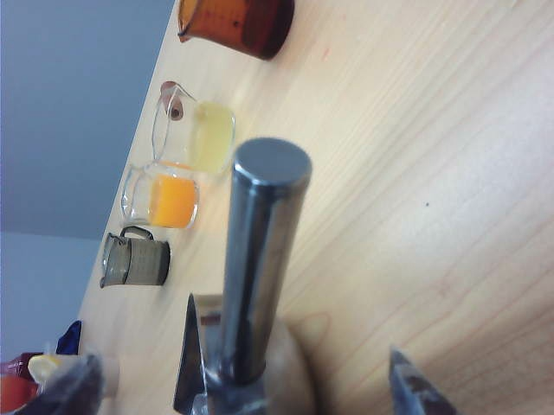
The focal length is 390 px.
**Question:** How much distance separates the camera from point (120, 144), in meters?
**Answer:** Roughly 2.123 meters.

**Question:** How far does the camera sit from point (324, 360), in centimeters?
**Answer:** Roughly 18.7 centimeters.

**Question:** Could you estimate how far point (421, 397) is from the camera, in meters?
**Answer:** Roughly 0.079 meters.

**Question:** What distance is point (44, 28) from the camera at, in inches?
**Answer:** Roughly 61.6 inches.

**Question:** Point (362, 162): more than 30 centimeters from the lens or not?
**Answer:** No.

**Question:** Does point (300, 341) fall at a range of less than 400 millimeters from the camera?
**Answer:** Yes.

